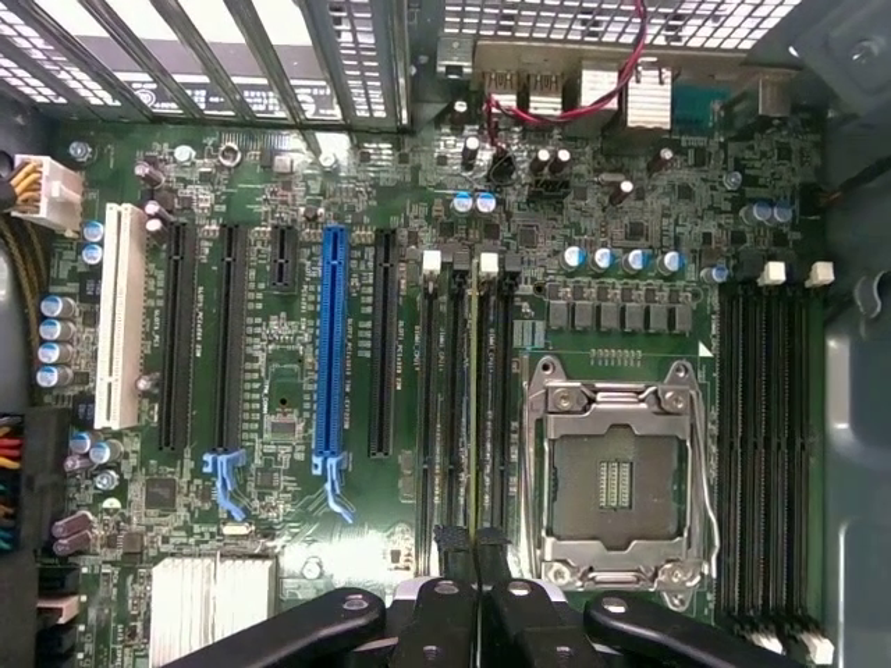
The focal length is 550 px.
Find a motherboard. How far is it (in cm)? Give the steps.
Pixel: (357, 347)
Opposite edges: (45, 397), (820, 373)
Apparent size = sqrt((820 - 45)**2 + (397 - 373)**2) = 775 px
True size ~ 31.8 cm
Depth = focal length * true size / apparent size = 550 * 31.8 / 775 = 22.6 cm
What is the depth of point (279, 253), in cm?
21.5
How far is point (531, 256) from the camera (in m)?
0.227
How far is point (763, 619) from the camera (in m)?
0.219
